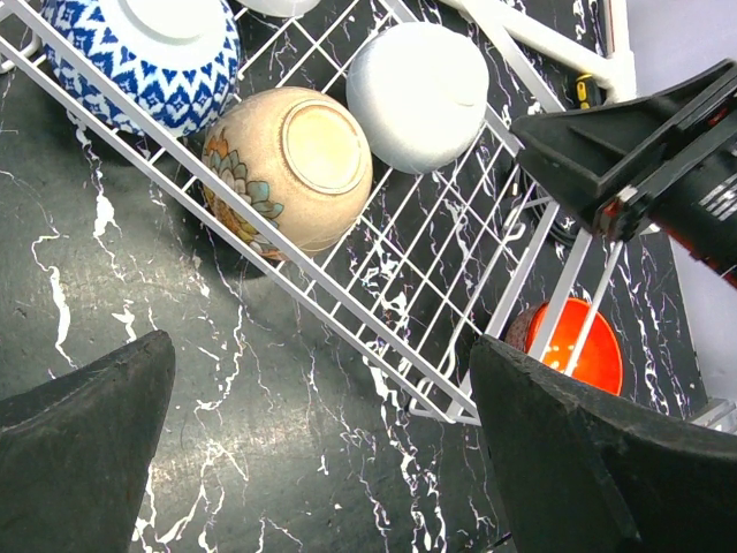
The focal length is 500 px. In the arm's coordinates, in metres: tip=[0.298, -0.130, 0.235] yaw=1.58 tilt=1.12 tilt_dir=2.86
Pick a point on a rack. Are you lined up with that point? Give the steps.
Rack: at (382, 294)
Spot straight below the gripper: (157, 351)
Offset right in the image ≈ 0.187 m
Offset up in the image ≈ 0.051 m
Image right, in the arm's axes = (cos(yaw), sin(yaw)) = (cos(1.58), sin(1.58)) = (-0.009, 1.000)
Image up, in the arm's axes = (-sin(yaw), cos(yaw)) = (-1.000, -0.009)
Move = offset right · image right + offset up · image up = 0.187 · (-0.009, 1.000) + 0.051 · (-1.000, -0.009) = (-0.053, 0.187) m
New position = tip + move = (0.298, -0.130) + (-0.053, 0.187) = (0.245, 0.057) m
Distance to move = √((-0.053)² + 0.187²) = 0.194 m
Lined up (within 0.02 m)? 0.194 ≥ 0.02, so no
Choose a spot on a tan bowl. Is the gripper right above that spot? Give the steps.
Tan bowl: at (288, 154)
Spot straight below the gripper: (157, 351)
Offset right in the image ≈ 0.043 m
Offset up in the image ≈ 0.109 m
Image right, in the arm's axes = (cos(yaw), sin(yaw)) = (cos(1.58), sin(1.58)) = (-0.009, 1.000)
Image up, in the arm's axes = (-sin(yaw), cos(yaw)) = (-1.000, -0.009)
Move = offset right · image right + offset up · image up = 0.043 · (-0.009, 1.000) + 0.109 · (-1.000, -0.009) = (-0.109, 0.042) m
New position = tip + move = (0.298, -0.130) + (-0.109, 0.042) = (0.189, -0.088) m
Distance to move = √((-0.109)² + 0.042²) = 0.117 m
Lined up (within 0.02 m)? 0.117 ≥ 0.02, so no
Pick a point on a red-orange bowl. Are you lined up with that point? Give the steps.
Red-orange bowl: at (600, 360)
Spot straight below the gripper: (157, 351)
Offset right in the image ≈ 0.398 m
Offset up in the image ≈ -0.005 m
Image right, in the arm's axes = (cos(yaw), sin(yaw)) = (cos(1.58), sin(1.58)) = (-0.009, 1.000)
Image up, in the arm's axes = (-sin(yaw), cos(yaw)) = (-1.000, -0.009)
Move = offset right · image right + offset up · image up = 0.398 · (-0.009, 1.000) + (-0.005) · (-1.000, -0.009) = (0.001, 0.398) m
New position = tip + move = (0.298, -0.130) + (0.001, 0.398) = (0.299, 0.268) m
Distance to move = √(0.001² + 0.398²) = 0.398 m
Lined up (within 0.02 m)? 0.398 ≥ 0.02, so no
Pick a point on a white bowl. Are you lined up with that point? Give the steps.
White bowl: at (417, 74)
Spot straight below the gripper: (157, 351)
Offset right in the image ≈ 0.145 m
Offset up in the image ≈ 0.194 m
Image right, in the arm's axes = (cos(yaw), sin(yaw)) = (cos(1.58), sin(1.58)) = (-0.009, 1.000)
Image up, in the arm's axes = (-sin(yaw), cos(yaw)) = (-1.000, -0.009)
Move = offset right · image right + offset up · image up = 0.145 · (-0.009, 1.000) + 0.194 · (-1.000, -0.009) = (-0.195, 0.143) m
New position = tip + move = (0.298, -0.130) + (-0.195, 0.143) = (0.103, 0.013) m
Distance to move = √((-0.195)² + 0.143²) = 0.242 m
Lined up (within 0.02 m)? 0.242 ≥ 0.02, so no
